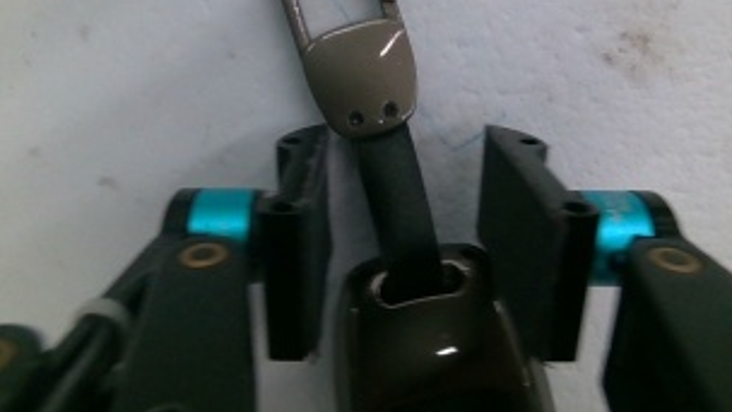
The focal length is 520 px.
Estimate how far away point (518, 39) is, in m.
0.107
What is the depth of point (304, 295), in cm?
7.4
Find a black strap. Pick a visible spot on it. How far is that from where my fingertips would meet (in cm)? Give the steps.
Where the fingertips would meet: pixel (401, 179), depth ~ 11.4 cm
Black strap: pixel (386, 152), depth ~ 9.9 cm
Ahead = object depth - fingertip depth = 9.9 - 11.4 = -1.5 cm
Right of the fingertips ~ -0.4 cm
Down from the fingertips ~ -0.6 cm
Total distance = sqrt(ahead**2 + right**2 + down**2) = sqrt((-1.5)**2 + (-0.4)**2 + (-0.6)**2) = 1.7 cm
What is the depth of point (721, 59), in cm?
10.7
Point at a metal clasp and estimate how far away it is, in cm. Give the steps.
Position in the image: (357, 59)
Opposite edges: (297, 41), (395, 9)
Size in the image = sqrt((395 - 297)**2 + (41 - 9)**2) = 103 px
Actual size ~ 2.0 cm
Distance from the camera = focal length * actual size / size in the image = 520 * 2.0 / 103 = 10.1 cm
